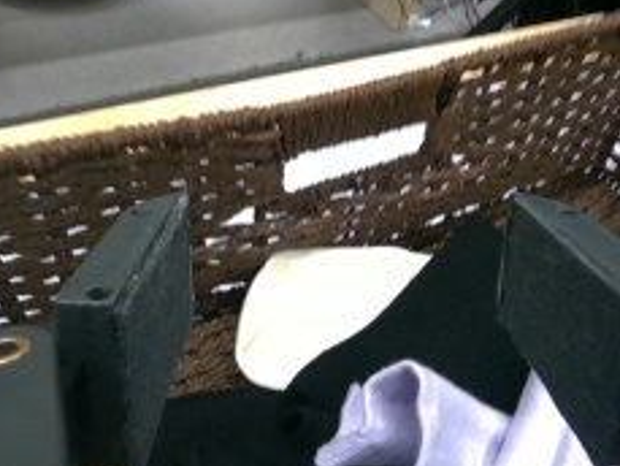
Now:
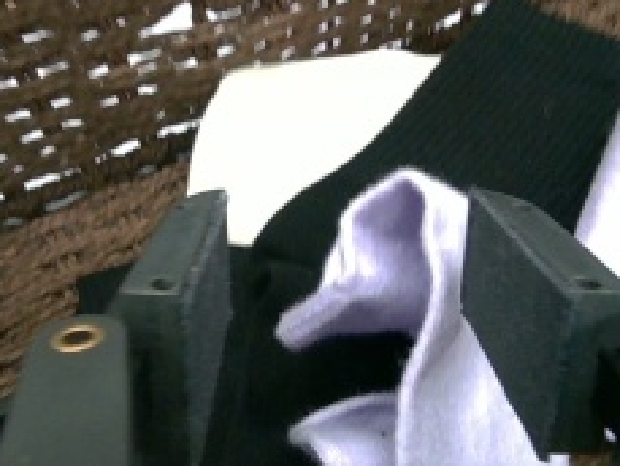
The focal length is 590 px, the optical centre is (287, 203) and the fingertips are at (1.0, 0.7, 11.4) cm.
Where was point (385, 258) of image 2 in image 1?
[390, 416]
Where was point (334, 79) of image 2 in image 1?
[349, 264]
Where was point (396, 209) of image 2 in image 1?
[399, 384]
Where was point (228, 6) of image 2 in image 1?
[280, 209]
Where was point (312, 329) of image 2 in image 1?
[340, 461]
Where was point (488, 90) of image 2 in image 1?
[463, 288]
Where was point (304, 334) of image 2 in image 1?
[334, 464]
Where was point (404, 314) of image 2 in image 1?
[401, 456]
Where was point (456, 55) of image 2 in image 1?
[440, 259]
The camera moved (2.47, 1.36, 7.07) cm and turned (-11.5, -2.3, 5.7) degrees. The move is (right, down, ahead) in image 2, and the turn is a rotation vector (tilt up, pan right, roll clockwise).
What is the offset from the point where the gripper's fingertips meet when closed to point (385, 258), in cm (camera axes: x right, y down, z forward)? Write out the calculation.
In image 1: (390, 416)
Lens distortion: small
Corrected for the turn = (390, 416) rotated by (11.5, 2.3, -5.7) degrees = (423, 279)
Shift in x = 423 - 385 = 38 px
Pixels from centre = 423 - 287 = 136 px
Depth = (focal length * move right - pixels from centre * move ahead) / shift = (590 * 2.47 - 136 * 7.07) / 38 = (1457.3 - 961.52) / 38 = 495.78 / 38 = 13.0 cm
Right of the camera = (x - centre x) * depth / focal length = (385 - 287) * 13.0 / 590 = 2.2 cm
Down from the camera = (y - centre y) * depth / focal length = (258 - 203) * 13.0 / 590 = 1.2 cm
Offset = (right, down, depth) - fingertips = (2.2, 1.2, 13.0) - (1.0, 0.7, 11.4) = (1.2, 0.5, 1.6) cm
Between the fingers? no
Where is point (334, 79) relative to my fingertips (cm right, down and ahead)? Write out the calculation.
In image 1: (349, 264)
Lens distortion: small
Corrected for the turn = (349, 264) rotated by (11.5, 2.3, -5.7) degrees = (373, 138)
Shift in y = 138 - 79 = 59 px
Pixels from centre = 138 - 203 = -65 px
Depth = (focal length * move down - pixels from centre * move ahead) / shift = (590 * 1.36 - (-65) * 7.07) / 59 = (802.4 - (-459.55)) / 59 = 1261.95 / 59 = 21.4 cm
Right of the camera = (x - centre x) * depth / focal length = (334 - 287) * 21.4 / 590 = 1.7 cm
Down from the camera = (y - centre y) * depth / focal length = (79 - 203) * 21.4 / 590 = -4.5 cm
Offset = (right, down, depth) - fingertips = (1.7, -4.5, 21.4) - (1.0, 0.7, 11.4) = (0.7, -5.2, 10.0) cm
Between the fingers? no
